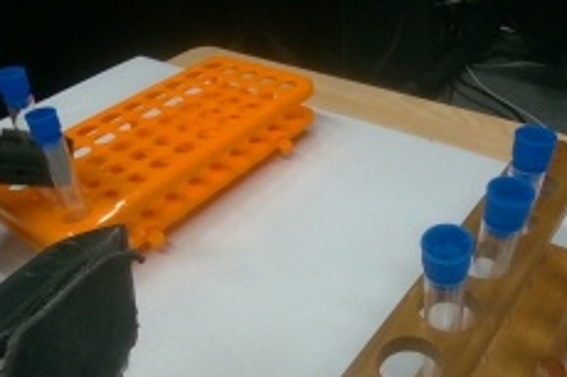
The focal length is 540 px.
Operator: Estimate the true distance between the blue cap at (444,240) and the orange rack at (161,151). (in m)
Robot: I get 0.260 m.
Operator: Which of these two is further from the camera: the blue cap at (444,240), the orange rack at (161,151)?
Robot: That would be the orange rack.
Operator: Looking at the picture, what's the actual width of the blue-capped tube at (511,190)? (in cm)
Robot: Approximately 1.4 cm.
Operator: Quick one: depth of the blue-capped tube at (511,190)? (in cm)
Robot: Somewhere near 18.8 cm.
